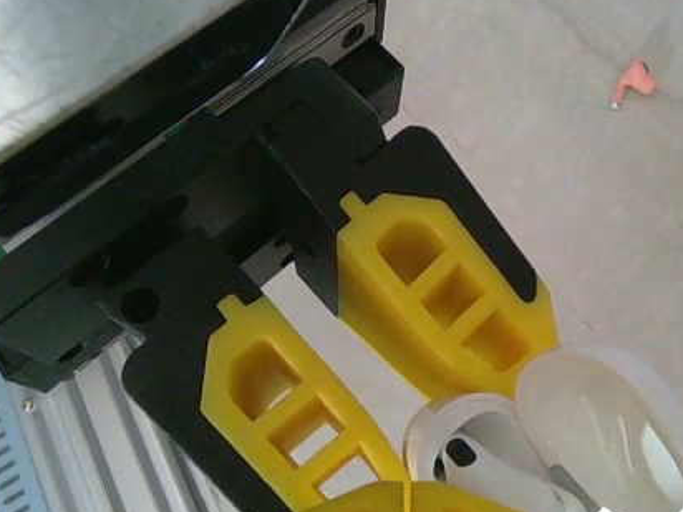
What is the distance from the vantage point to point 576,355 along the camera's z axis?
0.318 feet

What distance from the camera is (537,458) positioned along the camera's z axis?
101 millimetres

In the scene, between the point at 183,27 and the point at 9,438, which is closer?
the point at 183,27

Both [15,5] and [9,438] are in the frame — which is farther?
[9,438]

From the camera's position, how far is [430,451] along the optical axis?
0.10 meters

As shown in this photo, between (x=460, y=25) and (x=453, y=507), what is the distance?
0.42 m

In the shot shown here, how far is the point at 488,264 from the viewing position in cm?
11.3

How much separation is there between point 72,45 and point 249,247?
0.07 meters

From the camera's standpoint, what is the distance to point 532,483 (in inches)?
3.86

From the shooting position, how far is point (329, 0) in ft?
0.40

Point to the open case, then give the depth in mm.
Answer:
[590,426], 98 mm

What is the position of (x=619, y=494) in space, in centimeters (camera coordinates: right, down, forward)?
(4.2, 3.6, 9.5)

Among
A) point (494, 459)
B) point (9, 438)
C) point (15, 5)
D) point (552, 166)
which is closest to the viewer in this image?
point (15, 5)

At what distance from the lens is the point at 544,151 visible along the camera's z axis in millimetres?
406

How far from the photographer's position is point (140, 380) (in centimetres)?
9.8

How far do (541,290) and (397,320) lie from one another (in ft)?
0.09

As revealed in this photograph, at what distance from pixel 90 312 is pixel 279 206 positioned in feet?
0.13

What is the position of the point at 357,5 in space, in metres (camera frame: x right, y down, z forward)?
(0.003, -0.048, 0.126)
